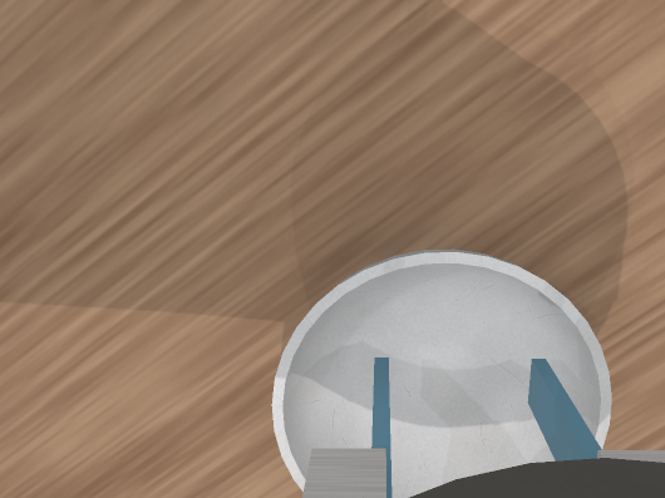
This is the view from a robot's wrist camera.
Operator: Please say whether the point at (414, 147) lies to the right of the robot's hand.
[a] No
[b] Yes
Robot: [a] No
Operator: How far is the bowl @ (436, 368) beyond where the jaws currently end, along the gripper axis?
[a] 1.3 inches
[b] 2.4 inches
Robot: [a] 1.3 inches
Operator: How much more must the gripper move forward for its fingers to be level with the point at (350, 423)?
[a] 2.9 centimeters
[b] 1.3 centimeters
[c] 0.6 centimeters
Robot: [a] 2.9 centimeters
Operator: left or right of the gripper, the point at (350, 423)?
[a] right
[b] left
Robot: [b] left
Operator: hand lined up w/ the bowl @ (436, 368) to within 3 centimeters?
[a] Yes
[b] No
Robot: [a] Yes
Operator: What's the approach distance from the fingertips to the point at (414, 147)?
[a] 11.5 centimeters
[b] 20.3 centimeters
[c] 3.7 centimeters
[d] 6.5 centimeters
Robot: [c] 3.7 centimeters
